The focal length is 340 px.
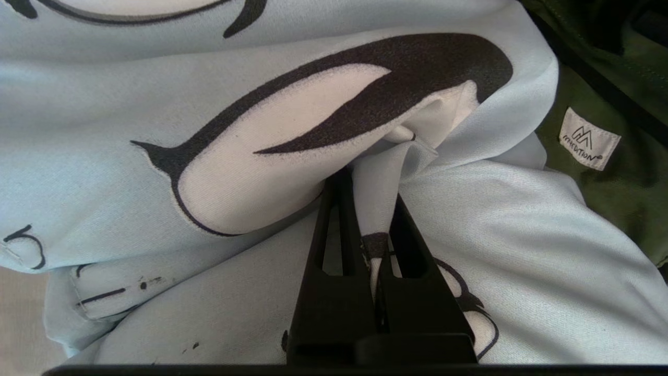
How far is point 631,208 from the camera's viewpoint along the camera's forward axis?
0.28m

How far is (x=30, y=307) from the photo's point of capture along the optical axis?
0.80 metres

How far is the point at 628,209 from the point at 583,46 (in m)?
0.15

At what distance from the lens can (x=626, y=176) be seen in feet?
0.93

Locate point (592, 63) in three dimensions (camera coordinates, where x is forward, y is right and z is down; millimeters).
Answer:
(285, 222, -106)

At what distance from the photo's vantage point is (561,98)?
0.29 m

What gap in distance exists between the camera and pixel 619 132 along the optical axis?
28.4 centimetres

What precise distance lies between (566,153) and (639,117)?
2.27 inches

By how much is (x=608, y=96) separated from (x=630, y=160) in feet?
0.19

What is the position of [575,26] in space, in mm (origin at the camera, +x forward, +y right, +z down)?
(287, 209, -139)

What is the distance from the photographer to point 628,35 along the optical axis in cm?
25.3

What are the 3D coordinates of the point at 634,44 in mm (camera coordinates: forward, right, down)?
(252, 229, -108)

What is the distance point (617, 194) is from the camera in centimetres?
28.6

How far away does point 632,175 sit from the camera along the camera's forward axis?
0.924 ft

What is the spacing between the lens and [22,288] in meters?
0.78
